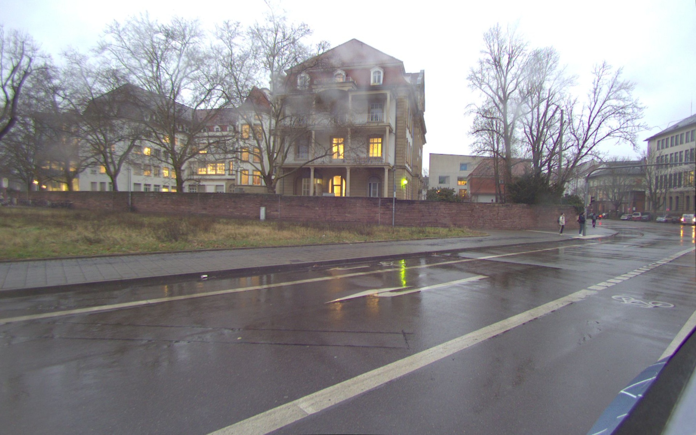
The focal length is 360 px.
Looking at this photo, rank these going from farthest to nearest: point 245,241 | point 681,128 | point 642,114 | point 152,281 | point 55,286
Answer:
1. point 681,128
2. point 642,114
3. point 245,241
4. point 152,281
5. point 55,286

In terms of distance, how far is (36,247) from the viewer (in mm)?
9544

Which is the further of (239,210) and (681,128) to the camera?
(681,128)

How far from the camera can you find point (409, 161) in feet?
162

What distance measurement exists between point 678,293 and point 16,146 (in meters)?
61.0

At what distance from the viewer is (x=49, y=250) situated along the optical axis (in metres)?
9.30

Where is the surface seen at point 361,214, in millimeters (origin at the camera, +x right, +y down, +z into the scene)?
(1571, 112, 30973)

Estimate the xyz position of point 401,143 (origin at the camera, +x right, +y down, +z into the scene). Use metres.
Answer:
(6.94, -8.01, 42.61)

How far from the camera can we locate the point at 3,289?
20.2 ft

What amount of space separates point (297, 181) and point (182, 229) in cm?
3143

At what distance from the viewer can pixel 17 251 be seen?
29.6 feet

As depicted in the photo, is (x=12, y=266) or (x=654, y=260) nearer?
(x=12, y=266)

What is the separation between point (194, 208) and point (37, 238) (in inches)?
1042

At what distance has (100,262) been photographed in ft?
28.6

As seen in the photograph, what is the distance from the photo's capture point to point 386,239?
53.8 ft

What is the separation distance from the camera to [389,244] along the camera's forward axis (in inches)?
589

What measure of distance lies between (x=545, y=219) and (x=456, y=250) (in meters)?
23.4

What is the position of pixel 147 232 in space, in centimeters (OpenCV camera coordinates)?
(-700, 67, 1287)

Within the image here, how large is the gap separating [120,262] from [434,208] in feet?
83.6

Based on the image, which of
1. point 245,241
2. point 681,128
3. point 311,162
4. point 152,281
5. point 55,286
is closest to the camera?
point 55,286

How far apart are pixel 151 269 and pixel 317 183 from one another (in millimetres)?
35331

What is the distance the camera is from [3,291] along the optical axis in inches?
241

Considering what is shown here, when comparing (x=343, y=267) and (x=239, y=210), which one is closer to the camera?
(x=343, y=267)
